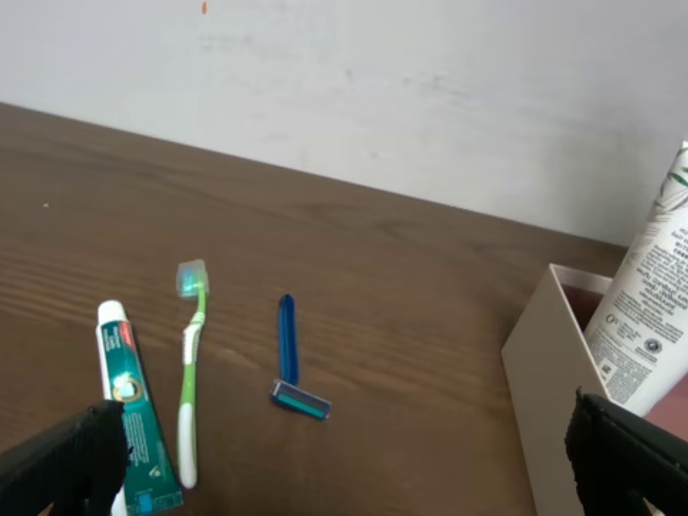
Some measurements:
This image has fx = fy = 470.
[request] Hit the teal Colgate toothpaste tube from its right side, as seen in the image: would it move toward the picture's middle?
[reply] no
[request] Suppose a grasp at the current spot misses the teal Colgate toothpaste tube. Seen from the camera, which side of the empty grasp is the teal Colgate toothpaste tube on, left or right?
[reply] left
